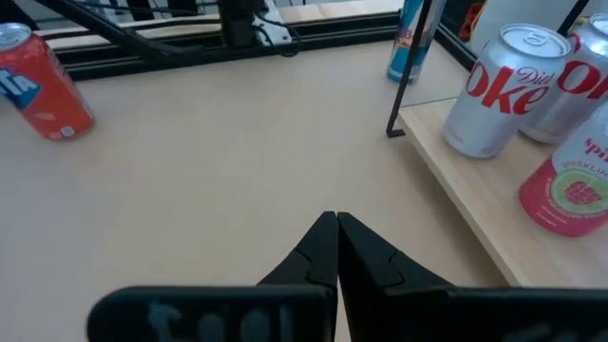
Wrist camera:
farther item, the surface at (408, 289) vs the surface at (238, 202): the surface at (238, 202)
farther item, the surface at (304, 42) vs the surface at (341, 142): the surface at (304, 42)
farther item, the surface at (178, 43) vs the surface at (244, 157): the surface at (178, 43)
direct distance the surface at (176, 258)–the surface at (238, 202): 84 millimetres
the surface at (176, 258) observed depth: 293 millimetres
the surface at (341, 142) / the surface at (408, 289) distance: 358 millimetres
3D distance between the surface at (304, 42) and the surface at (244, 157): 271 millimetres
